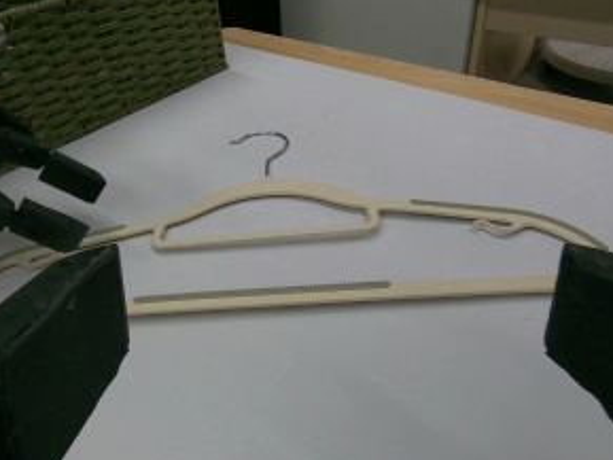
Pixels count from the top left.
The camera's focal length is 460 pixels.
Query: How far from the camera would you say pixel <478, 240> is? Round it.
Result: About 12 inches.
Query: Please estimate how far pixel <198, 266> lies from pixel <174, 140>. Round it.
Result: Close to 7 inches.
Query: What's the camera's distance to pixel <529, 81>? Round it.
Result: Approximately 70 inches.
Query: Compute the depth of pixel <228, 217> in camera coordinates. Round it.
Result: 13 inches.
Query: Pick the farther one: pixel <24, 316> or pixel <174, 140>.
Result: Pixel <174, 140> sits farther back.
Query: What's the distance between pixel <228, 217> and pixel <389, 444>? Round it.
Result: Approximately 7 inches.
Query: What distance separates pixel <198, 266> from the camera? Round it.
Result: Around 12 inches.
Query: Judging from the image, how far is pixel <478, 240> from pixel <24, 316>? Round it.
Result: About 11 inches apart.
